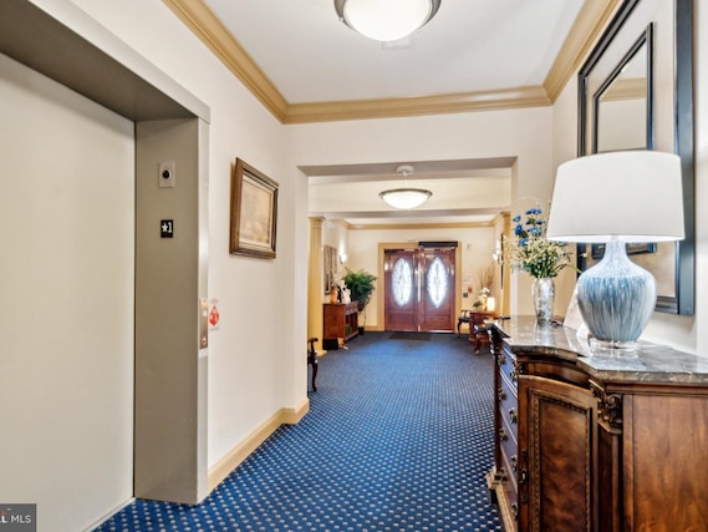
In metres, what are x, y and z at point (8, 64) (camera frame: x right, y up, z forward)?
(-1.41, 0.82, 1.67)

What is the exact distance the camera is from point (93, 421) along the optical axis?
214cm

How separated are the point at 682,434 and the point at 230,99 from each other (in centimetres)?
289

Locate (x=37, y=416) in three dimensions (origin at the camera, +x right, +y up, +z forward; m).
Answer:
(-1.41, -0.67, 1.83)

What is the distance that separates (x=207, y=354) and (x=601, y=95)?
265cm

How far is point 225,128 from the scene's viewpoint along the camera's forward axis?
2.73m

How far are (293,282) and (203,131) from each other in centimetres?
166

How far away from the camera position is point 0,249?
65.4 inches

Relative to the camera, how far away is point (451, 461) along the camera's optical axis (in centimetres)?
295

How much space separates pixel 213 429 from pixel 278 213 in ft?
6.05

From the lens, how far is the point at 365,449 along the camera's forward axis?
314 cm

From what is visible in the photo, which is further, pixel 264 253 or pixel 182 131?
pixel 264 253

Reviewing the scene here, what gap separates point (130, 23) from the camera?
1.87 meters

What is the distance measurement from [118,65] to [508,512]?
2792 mm

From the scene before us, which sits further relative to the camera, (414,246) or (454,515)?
(414,246)

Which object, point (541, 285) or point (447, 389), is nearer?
point (541, 285)

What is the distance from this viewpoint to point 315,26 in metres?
2.50

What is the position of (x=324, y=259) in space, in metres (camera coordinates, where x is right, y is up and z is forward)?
(-0.58, 0.12, 7.97)

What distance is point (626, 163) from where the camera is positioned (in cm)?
132

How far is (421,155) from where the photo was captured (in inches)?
137

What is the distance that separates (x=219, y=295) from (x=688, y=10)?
2.59 metres

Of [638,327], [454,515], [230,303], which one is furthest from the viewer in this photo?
[230,303]

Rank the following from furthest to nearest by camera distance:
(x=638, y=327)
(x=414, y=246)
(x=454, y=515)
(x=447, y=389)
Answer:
(x=414, y=246) → (x=447, y=389) → (x=454, y=515) → (x=638, y=327)
